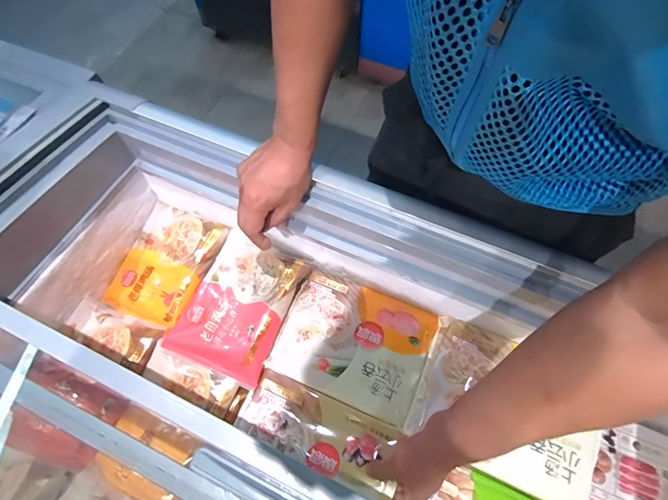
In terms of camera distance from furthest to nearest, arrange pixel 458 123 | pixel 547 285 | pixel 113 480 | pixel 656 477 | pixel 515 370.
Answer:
pixel 656 477, pixel 113 480, pixel 547 285, pixel 515 370, pixel 458 123

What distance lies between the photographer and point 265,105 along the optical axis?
173.5cm

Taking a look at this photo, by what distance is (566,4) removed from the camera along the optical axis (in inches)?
7.25

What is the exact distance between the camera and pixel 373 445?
52.0 cm

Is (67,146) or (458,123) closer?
(458,123)

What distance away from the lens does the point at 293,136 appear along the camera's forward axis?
0.436m

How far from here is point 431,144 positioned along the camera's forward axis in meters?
0.500

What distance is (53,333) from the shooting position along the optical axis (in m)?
0.374

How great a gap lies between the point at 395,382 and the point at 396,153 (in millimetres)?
368

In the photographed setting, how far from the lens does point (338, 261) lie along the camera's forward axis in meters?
0.603

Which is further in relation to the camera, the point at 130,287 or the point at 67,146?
the point at 130,287

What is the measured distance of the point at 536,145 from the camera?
0.896 ft

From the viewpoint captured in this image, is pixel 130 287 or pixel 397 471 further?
pixel 130 287

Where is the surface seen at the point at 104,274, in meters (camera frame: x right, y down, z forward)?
(-0.402, 0.043, 0.638)

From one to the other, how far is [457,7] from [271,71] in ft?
5.881

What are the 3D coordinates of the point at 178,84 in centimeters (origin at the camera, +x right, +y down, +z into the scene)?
(-70.9, -75.3, 166.2)

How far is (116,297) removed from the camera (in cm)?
64.7

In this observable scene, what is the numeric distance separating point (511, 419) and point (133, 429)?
533 millimetres

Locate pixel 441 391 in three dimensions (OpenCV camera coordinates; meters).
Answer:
(0.161, 0.211, 0.545)

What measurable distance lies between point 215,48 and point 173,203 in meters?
1.480

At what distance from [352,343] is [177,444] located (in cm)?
30.1

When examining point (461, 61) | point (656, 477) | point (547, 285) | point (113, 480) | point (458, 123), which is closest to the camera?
point (461, 61)

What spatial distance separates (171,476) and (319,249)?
0.355 metres
